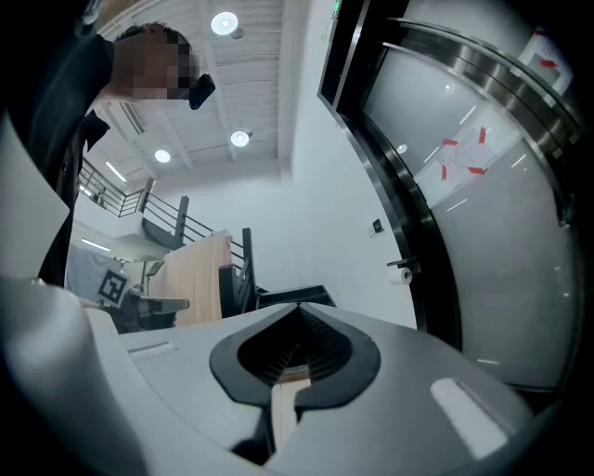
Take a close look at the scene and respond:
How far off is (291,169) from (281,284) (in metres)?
3.55

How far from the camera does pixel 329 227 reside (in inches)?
78.75

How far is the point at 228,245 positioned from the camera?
5.285 ft

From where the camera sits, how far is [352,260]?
1459 mm

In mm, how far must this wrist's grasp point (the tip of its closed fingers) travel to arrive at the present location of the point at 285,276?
3744

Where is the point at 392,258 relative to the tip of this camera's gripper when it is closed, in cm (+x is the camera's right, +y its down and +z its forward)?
(67.6, 12.5, 77.0)

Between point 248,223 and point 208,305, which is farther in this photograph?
point 248,223

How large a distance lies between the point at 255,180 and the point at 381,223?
4561 mm

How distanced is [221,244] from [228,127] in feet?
14.21

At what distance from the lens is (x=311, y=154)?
91.88 inches

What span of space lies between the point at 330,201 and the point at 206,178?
4.92 m

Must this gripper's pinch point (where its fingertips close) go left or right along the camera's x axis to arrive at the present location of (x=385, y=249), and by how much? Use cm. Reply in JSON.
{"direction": "right", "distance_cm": 66.0}

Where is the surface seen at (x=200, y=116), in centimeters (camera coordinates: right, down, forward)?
(-304.7, -369.2, 312.1)

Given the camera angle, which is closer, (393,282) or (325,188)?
(393,282)

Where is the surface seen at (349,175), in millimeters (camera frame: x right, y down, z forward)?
(520, -587, 1303)

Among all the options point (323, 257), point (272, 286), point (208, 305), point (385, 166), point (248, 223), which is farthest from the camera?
point (248, 223)

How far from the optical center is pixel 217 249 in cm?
159.4

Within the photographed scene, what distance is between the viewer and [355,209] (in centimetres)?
129.3

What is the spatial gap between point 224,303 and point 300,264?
264.7cm

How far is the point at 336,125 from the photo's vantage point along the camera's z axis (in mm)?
1343

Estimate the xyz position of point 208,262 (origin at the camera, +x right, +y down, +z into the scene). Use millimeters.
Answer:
(-1138, 369, 1600)

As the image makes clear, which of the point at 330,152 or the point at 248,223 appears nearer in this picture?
the point at 330,152

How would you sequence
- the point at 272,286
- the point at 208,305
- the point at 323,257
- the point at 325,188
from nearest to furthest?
1. the point at 208,305
2. the point at 325,188
3. the point at 323,257
4. the point at 272,286

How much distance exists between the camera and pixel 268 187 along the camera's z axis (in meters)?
4.55

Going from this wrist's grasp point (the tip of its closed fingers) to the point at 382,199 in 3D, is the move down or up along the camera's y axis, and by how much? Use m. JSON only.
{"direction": "up", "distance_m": 0.282}

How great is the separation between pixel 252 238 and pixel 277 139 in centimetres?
367.0

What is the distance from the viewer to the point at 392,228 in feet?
2.62
